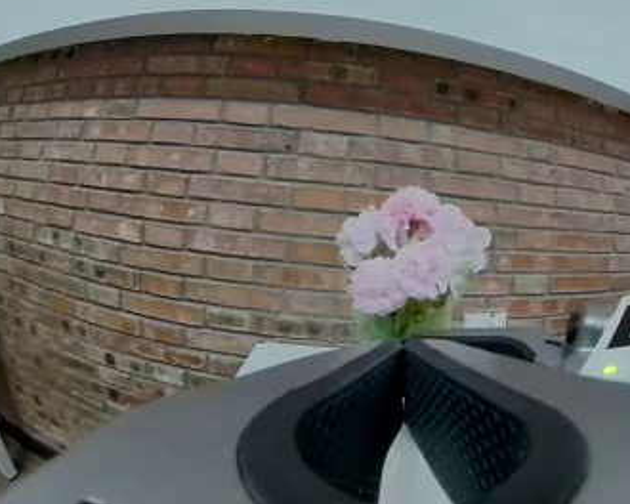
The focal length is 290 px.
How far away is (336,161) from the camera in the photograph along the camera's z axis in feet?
2.009

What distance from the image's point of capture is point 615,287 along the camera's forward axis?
0.554 metres

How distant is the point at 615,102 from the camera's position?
414 mm

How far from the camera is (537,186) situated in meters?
0.554

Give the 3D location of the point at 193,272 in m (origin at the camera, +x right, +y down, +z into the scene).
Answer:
(-0.282, 0.049, 0.688)

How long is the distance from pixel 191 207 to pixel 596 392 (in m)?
0.726

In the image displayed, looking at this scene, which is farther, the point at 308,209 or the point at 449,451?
the point at 308,209

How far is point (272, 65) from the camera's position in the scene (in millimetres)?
598

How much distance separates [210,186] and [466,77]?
2.153 ft

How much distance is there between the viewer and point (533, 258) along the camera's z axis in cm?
58.1

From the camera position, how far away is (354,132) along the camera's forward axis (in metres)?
0.598

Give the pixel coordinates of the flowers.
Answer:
[411,251]

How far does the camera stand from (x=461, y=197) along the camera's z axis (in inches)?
23.12

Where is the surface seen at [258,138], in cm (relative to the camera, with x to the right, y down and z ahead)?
(-13.4, -24.8, 62.7)

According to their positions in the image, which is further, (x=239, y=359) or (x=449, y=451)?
(x=239, y=359)

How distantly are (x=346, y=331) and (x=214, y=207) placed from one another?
0.406 meters

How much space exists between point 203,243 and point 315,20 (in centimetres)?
53.1

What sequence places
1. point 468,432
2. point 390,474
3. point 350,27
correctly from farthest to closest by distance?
1. point 350,27
2. point 390,474
3. point 468,432
